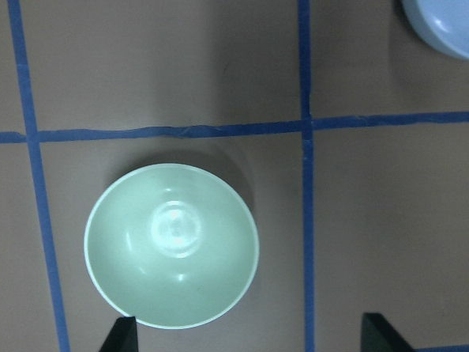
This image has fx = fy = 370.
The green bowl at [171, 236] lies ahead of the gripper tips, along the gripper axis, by 175 mm.
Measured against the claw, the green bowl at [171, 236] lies left.
